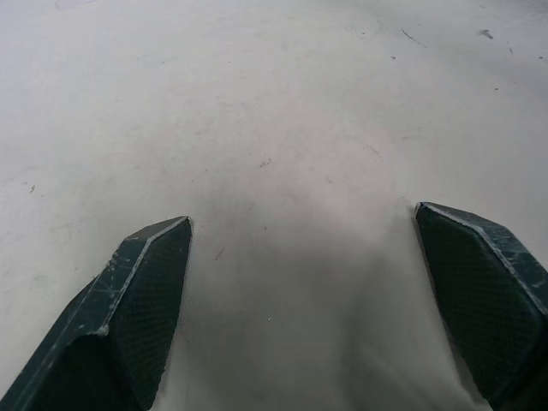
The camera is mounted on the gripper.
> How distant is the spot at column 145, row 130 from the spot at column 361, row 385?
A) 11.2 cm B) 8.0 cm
A
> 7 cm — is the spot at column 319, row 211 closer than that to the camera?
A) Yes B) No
B
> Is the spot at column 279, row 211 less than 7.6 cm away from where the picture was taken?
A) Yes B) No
B
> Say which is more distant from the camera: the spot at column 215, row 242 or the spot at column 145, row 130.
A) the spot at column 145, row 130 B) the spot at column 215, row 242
A
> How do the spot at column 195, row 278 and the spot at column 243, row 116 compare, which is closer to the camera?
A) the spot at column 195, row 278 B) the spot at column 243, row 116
A
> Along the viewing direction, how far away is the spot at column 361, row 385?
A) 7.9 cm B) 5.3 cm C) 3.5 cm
A
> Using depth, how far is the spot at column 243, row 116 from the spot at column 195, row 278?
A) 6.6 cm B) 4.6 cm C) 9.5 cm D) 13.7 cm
A
